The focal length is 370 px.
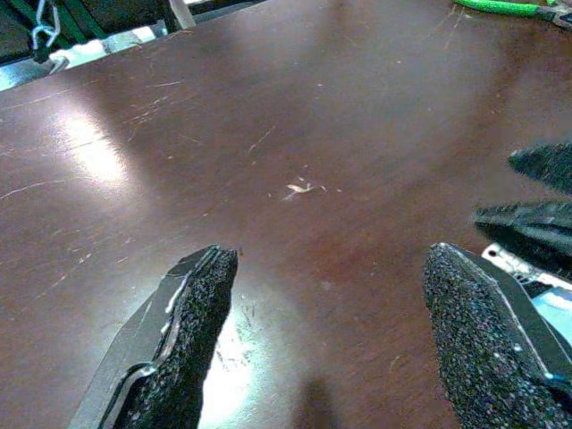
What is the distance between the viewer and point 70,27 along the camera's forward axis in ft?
1.968

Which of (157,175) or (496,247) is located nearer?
(496,247)

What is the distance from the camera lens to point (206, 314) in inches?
3.29

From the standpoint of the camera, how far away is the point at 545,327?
6.8 centimetres

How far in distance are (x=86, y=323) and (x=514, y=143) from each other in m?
0.285

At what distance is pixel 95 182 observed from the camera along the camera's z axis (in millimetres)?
259

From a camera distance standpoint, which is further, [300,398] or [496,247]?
[496,247]

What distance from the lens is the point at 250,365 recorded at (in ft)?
0.568

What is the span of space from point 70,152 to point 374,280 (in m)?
0.247

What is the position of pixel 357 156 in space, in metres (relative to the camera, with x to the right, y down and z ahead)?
(0.046, -0.038, 0.252)

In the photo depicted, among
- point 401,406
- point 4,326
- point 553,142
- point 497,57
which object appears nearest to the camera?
point 401,406

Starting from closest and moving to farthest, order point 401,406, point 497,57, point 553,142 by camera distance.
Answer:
point 401,406, point 553,142, point 497,57

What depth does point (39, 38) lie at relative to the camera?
0.590 metres

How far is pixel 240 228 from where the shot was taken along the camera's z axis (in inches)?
8.83

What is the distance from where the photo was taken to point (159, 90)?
323 mm

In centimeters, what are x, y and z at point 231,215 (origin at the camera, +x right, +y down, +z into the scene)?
(-3.7, 0.2, 23.1)

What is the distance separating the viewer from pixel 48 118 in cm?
31.1

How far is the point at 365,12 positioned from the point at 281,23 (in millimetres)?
88

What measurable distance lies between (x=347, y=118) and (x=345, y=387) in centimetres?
18.9

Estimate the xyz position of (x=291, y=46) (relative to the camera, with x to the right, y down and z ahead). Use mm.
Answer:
(1, -159, 348)

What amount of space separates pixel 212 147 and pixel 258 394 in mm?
176

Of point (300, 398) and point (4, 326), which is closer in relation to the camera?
point (300, 398)

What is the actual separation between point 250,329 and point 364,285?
0.063 meters
